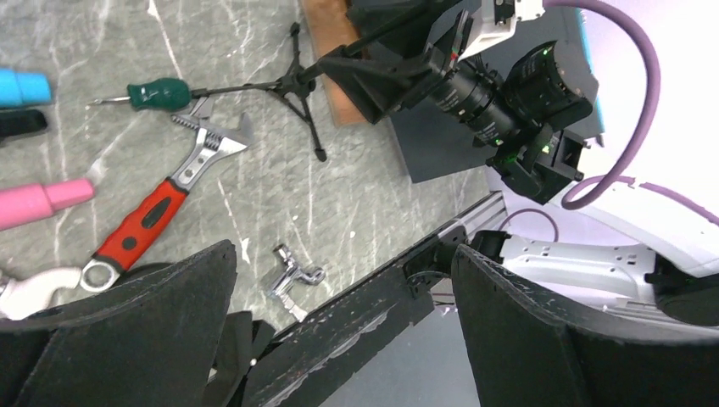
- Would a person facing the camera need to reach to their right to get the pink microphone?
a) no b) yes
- b
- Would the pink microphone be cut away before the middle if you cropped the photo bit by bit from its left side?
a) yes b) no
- a
